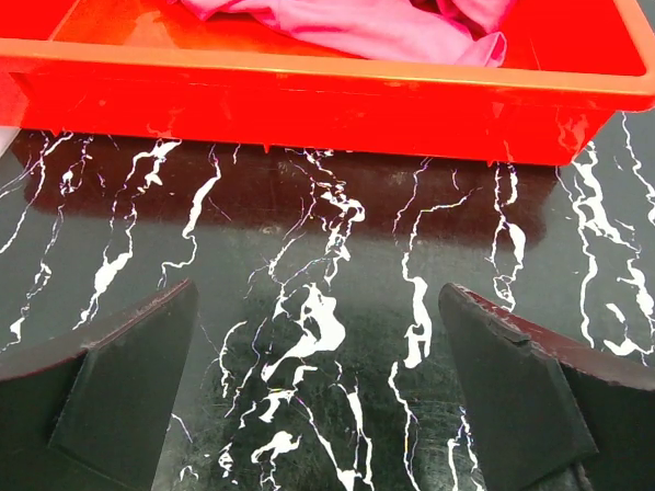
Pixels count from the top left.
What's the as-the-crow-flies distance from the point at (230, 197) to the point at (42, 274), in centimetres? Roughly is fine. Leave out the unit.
12
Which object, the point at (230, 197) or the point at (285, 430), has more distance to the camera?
point at (230, 197)
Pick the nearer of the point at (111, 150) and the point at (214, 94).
point at (214, 94)
